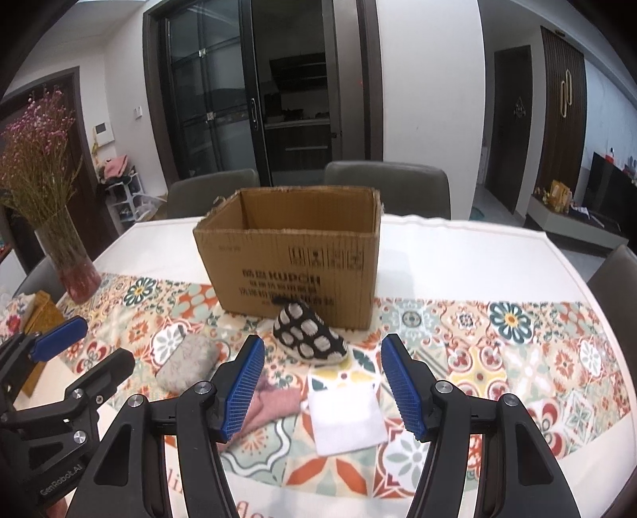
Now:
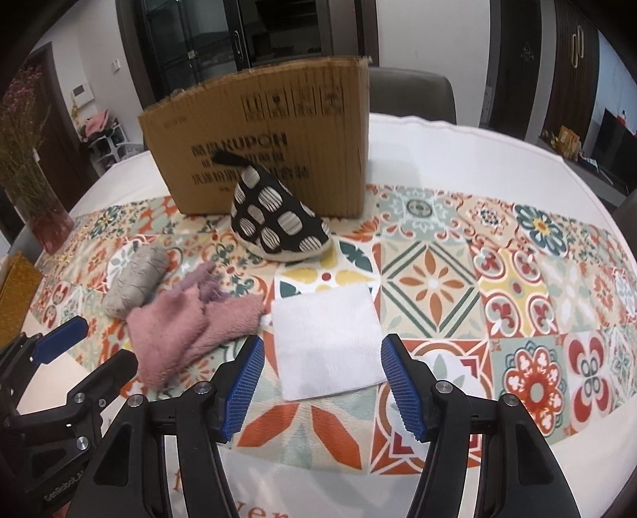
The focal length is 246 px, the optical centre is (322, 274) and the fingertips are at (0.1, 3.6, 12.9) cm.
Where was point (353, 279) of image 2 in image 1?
[362, 378]
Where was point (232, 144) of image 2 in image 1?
[277, 276]
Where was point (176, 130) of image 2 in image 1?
[230, 255]
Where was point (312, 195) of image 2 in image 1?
[334, 315]
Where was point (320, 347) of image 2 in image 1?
[341, 423]
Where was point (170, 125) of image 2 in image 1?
[224, 249]
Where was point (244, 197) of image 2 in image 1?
[288, 321]
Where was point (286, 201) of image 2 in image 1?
[320, 329]
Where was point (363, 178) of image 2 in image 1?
[371, 303]
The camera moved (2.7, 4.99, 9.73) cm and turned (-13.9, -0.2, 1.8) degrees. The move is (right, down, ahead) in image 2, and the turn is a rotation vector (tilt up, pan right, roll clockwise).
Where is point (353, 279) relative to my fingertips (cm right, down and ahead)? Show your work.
Same point in image 1: (362, 378)
Lens distortion: too large to triangulate
Estimated depth ≈ 20.1 cm
Right of the camera = (x - centre x) * depth / focal length = (353 - 322) * 20.1 / 246 = 2.5 cm
Down from the camera = (y - centre y) * depth / focal length = (279 - 274) * 20.1 / 246 = 0.4 cm
Offset = (right, down, depth) - fingertips = (2.5, 0.4, 20.1) - (0.1, 3.6, 12.9) = (2.4, -3.2, 7.2) cm
Between the fingers? no
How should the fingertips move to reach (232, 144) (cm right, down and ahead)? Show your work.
Same point in image 1: (277, 276)
Lens distortion: too large to triangulate
Estimated depth ≈ 18.7 cm
Right of the camera ≈ -8.0 cm
Down from the camera ≈ -11.6 cm
Offset = (right, down, depth) - fingertips = (-8.0, -11.6, 18.7) - (0.1, 3.6, 12.9) = (-8.1, -15.2, 5.8) cm
Between the fingers? no
